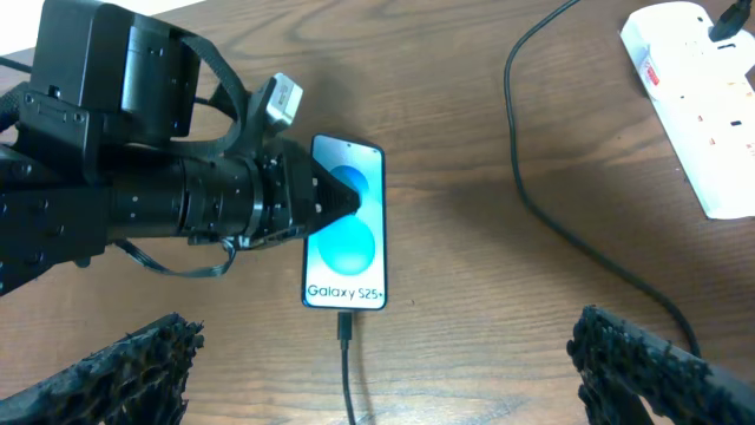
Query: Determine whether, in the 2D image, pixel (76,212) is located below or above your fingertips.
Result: above
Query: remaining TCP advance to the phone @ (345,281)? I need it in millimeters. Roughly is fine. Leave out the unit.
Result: 204
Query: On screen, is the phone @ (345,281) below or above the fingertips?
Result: above
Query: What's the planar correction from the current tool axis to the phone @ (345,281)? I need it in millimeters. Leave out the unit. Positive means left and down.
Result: (+26, +122)
